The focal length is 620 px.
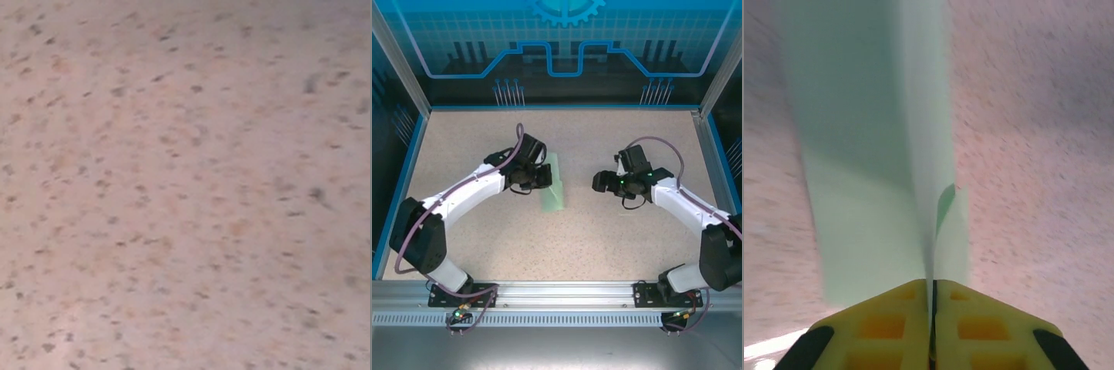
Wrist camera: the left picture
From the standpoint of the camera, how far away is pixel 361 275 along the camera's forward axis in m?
0.18

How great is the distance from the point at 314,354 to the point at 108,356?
6.9 cm

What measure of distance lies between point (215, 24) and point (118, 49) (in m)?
0.03

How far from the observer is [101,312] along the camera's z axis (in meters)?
0.21

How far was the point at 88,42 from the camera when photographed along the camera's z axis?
8.07 inches

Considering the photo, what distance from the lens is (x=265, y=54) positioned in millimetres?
184

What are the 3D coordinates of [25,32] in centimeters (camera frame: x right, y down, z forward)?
(-5.7, -5.5, 21.3)

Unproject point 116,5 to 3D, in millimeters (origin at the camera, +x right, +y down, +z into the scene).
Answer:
(-23, -60, 200)

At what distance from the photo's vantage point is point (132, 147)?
0.20 metres

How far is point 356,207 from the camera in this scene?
17.9cm

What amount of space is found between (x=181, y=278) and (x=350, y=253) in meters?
0.05

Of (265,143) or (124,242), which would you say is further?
(124,242)

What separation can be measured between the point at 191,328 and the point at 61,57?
0.10 m

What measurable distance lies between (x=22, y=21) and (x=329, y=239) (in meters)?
0.13

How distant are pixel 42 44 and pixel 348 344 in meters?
0.14

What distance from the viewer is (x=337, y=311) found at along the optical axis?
0.604 ft

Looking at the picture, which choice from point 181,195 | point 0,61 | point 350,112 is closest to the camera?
point 350,112

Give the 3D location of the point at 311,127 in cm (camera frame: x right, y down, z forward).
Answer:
(3.6, -1.7, 18.2)

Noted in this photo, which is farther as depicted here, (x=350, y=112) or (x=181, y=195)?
(x=181, y=195)

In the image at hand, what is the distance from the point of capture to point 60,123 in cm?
21.2

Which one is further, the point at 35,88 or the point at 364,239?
the point at 35,88

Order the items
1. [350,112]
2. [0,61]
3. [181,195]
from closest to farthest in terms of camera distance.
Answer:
[350,112] < [181,195] < [0,61]

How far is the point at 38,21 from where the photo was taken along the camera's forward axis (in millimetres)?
211
